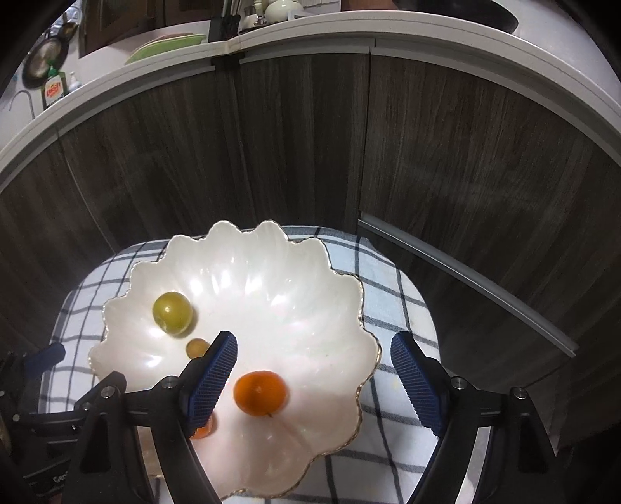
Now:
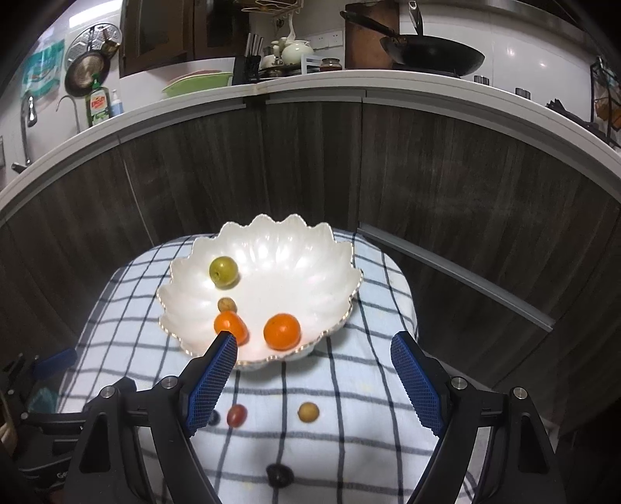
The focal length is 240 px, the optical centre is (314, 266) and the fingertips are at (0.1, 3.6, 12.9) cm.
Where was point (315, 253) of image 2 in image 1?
[301, 285]
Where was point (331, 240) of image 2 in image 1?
[325, 269]
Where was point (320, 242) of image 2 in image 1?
[309, 270]
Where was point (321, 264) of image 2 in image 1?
[311, 302]
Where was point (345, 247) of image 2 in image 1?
[349, 287]
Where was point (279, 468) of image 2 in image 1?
out of view
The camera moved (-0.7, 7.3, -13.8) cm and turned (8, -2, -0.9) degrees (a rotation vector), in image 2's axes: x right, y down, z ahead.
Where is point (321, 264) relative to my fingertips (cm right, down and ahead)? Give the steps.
Same point in image 1: (311, 302)
Lens distortion: small
Corrected for the turn = (311, 302) rotated by (-8, 2, 0.9) degrees = (319, 337)
Shift in y = 337 - 264 = 73 px
Pixels from centre = 337 - 266 = 71 px
Depth = (focal length · move down - pixels from centre · move ahead) / shift = (240 · 7.3 - 71 · (-13.8)) / 73 = (1752 - (-979.8)) / 73 = 2731.8 / 73 = 37.4 cm
Right of the camera = (x - centre x) · depth / focal length = (321 - 314) · 37.4 / 240 = 1.1 cm
Down from the camera = (y - centre y) · depth / focal length = (264 - 266) · 37.4 / 240 = -0.3 cm
Offset = (right, down, depth) - fingertips = (1.1, -0.3, 37.4) - (0.1, 3.6, 12.9) = (1.0, -3.9, 24.5) cm
If I closed now, would that point be between the fingertips? no
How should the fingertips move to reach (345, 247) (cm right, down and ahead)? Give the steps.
Same point in image 1: (349, 287)
Lens distortion: small
Corrected for the turn = (349, 287) rotated by (-8, 2, 0.9) degrees = (358, 322)
Shift in y = 322 - 247 = 75 px
Pixels from centre = 322 - 266 = 56 px
Depth = (focal length · move down - pixels from centre · move ahead) / shift = (240 · 7.3 - 56 · (-13.8)) / 75 = (1752 - (-772.8)) / 75 = 2524.8 / 75 = 33.7 cm
Right of the camera = (x - centre x) · depth / focal length = (345 - 314) · 33.7 / 240 = 4.4 cm
Down from the camera = (y - centre y) · depth / focal length = (247 - 266) · 33.7 / 240 = -2.7 cm
Offset = (right, down, depth) - fingertips = (4.4, -2.7, 33.7) - (0.1, 3.6, 12.9) = (4.3, -6.3, 20.8) cm
If I closed now, would that point be between the fingertips? no
